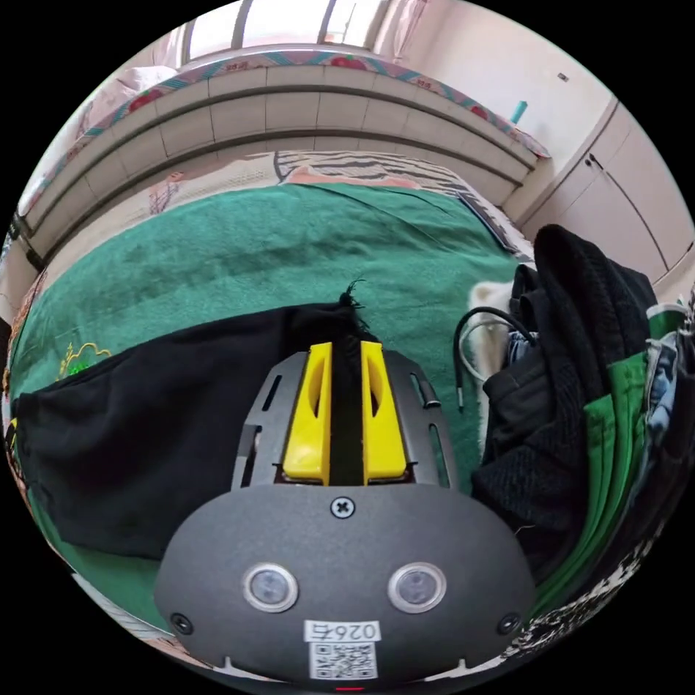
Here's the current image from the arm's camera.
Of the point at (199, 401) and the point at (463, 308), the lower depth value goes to the point at (199, 401).
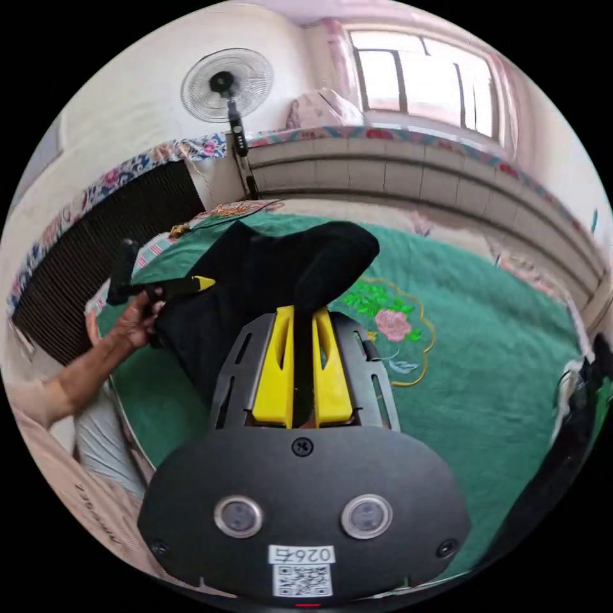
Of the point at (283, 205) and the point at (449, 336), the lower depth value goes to the point at (449, 336).
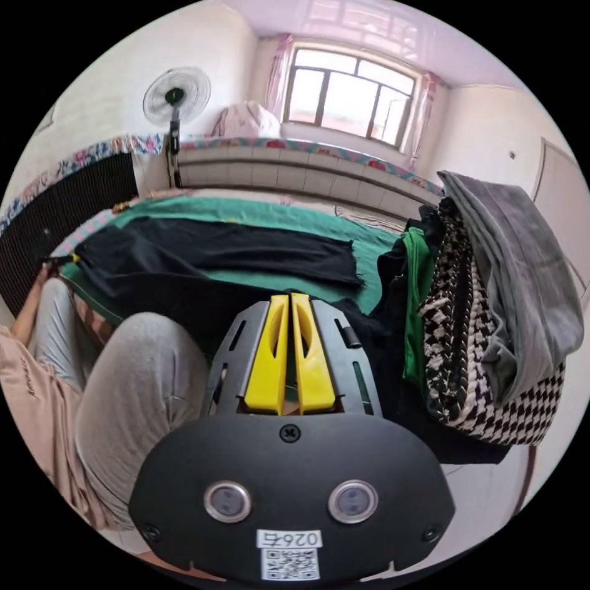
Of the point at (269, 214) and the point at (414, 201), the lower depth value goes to the point at (269, 214).
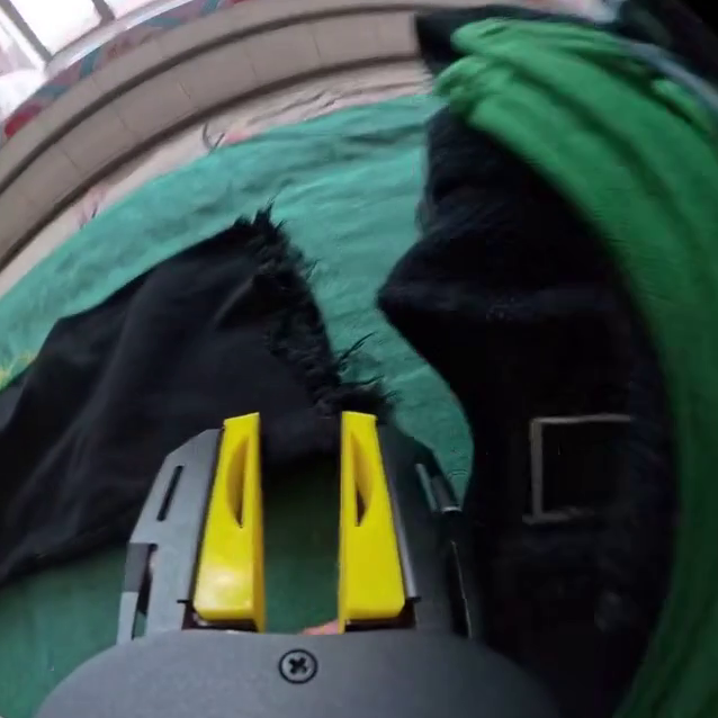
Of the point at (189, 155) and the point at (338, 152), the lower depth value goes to the point at (338, 152).
